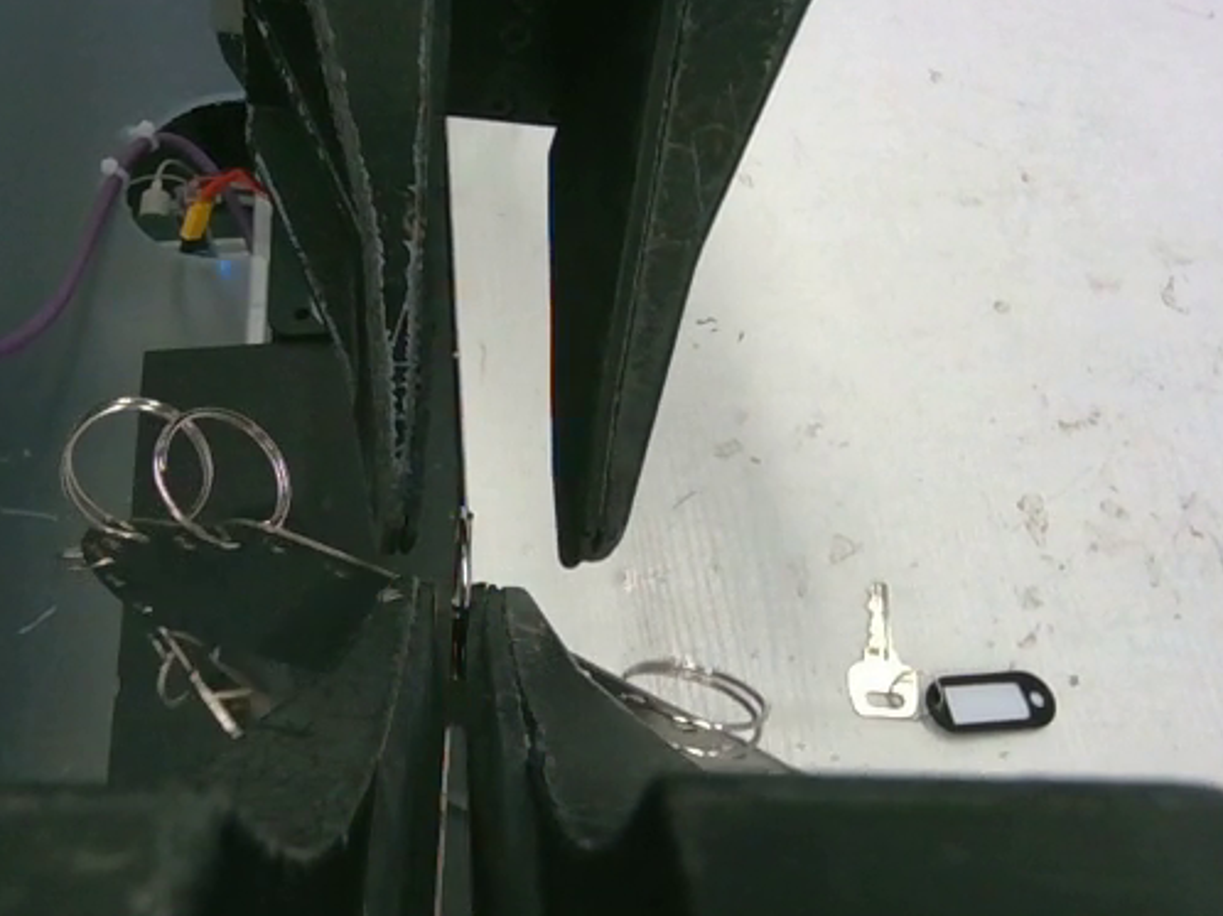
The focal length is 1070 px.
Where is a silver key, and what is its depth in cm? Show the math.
Location: (880, 674)
Opposite edges: (884, 585), (884, 715)
Apparent size = 715 - 585 = 130 px
Real size ≈ 5.0 cm
Depth = focal length · real size / apparent size = 1070 · 5.0 / 130 = 41.2 cm
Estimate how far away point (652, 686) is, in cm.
39.6
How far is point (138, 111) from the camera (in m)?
0.522
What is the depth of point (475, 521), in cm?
42.5
